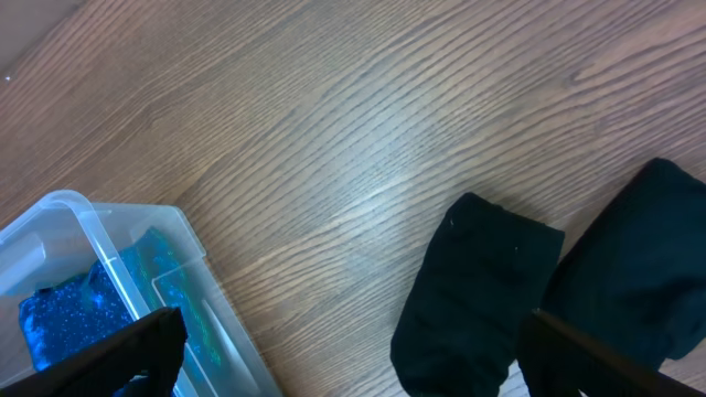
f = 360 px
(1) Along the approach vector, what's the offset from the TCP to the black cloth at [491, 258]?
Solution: 197 millimeters from the fingertips.
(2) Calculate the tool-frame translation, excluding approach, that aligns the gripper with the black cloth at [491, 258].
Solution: You'd move 125 millimeters right and 111 millimeters down.
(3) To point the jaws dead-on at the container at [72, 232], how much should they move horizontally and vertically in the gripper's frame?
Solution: Move the gripper 267 millimeters left and 100 millimeters down.
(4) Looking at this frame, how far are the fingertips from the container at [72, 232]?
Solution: Distance is 360 millimeters.
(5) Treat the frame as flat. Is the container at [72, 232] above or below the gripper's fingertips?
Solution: The container at [72, 232] appears above the gripper's fingertips in the frame.
